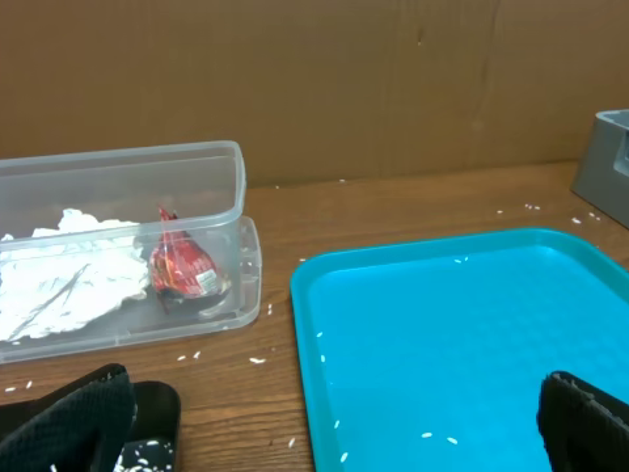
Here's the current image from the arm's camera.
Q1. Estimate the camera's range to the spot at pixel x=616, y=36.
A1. 56.4 cm

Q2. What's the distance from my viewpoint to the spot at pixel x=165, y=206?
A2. 48.0 cm

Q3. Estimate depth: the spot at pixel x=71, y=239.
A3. 30.0 cm

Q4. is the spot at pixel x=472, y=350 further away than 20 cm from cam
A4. Yes

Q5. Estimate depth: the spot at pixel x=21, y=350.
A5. 33.9 cm

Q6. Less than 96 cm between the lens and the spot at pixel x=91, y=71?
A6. Yes

